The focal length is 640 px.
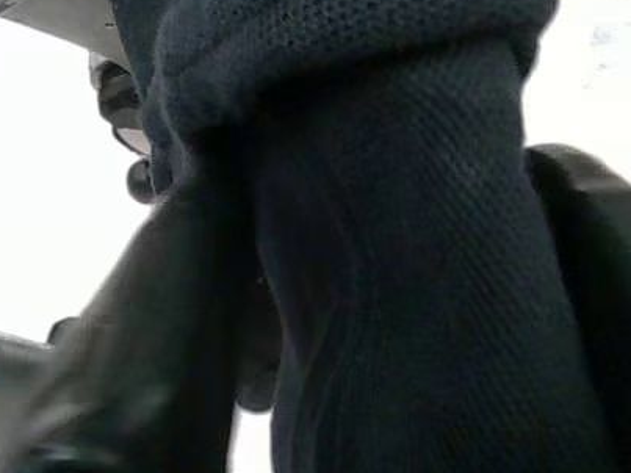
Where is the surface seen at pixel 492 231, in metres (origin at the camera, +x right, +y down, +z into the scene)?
(0.018, -0.001, 0.063)

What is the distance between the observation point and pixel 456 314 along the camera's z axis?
66 millimetres

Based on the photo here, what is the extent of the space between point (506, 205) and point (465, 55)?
16mm

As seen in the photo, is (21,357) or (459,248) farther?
(21,357)

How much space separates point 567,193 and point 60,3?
0.279 metres

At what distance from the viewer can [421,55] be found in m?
0.061

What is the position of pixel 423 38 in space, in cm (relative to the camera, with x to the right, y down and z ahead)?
(1.1, -1.9, 6.0)

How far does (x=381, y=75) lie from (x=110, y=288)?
0.119 ft

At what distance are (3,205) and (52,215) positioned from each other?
0.069m

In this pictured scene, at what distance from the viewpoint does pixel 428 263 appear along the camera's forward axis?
0.066 meters

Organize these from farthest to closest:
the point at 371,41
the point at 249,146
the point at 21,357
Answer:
the point at 21,357 → the point at 249,146 → the point at 371,41

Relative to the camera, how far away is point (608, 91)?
2.809ft

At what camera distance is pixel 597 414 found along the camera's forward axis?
2.53 inches

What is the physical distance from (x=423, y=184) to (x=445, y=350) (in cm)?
1.8

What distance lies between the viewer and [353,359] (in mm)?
79

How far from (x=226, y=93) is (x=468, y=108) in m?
0.028

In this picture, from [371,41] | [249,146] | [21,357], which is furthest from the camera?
[21,357]

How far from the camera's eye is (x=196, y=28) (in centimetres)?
7.2

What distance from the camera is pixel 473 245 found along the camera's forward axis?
0.064m

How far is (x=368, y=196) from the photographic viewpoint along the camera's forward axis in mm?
69

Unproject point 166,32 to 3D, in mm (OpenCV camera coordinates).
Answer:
(-18, -26, 78)

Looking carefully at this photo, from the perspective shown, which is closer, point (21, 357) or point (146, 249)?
point (146, 249)

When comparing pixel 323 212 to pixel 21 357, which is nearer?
pixel 323 212
